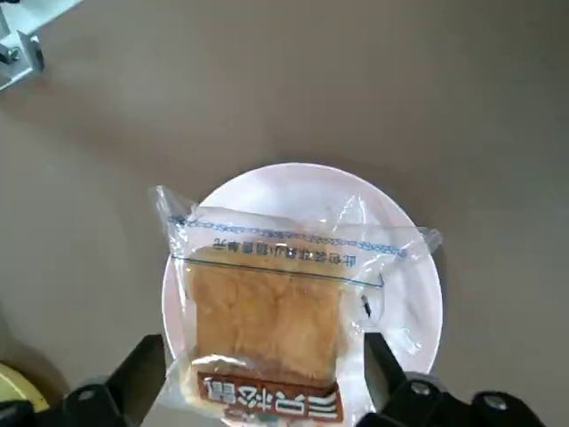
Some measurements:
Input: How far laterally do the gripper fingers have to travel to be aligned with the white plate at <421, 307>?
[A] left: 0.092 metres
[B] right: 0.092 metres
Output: [B] right: 0.092 metres
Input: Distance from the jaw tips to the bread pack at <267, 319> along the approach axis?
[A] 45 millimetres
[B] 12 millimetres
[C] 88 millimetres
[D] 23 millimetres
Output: [D] 23 millimetres
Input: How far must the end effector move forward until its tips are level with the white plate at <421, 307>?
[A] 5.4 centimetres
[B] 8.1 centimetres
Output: [A] 5.4 centimetres
